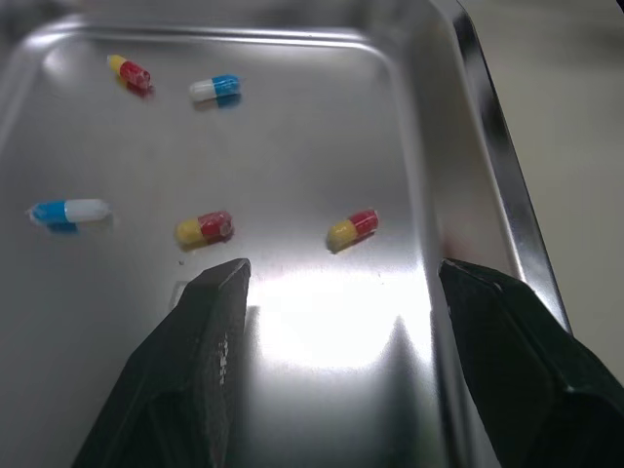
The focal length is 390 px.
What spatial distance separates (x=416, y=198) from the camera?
0.471 ft

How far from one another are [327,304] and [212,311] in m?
0.06

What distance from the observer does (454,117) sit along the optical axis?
145 millimetres

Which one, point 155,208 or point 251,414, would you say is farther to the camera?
point 155,208

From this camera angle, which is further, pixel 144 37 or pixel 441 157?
pixel 144 37

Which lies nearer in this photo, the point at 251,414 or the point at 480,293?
the point at 480,293

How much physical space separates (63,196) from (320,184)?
0.10m

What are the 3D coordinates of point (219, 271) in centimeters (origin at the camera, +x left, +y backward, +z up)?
(2.4, -9.7, -0.9)

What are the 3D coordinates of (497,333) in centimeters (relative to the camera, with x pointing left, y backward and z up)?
(-3.5, -7.3, -1.9)

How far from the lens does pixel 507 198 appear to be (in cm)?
12.0

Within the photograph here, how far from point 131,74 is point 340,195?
0.10m

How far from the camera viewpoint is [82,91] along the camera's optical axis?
164mm

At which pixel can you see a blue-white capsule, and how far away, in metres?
(71,213), 0.129 metres

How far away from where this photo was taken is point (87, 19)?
17.5cm

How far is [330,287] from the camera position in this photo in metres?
0.13

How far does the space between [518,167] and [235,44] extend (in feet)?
0.45

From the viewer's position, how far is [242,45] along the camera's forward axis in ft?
0.59

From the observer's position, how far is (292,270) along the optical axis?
5.16 inches
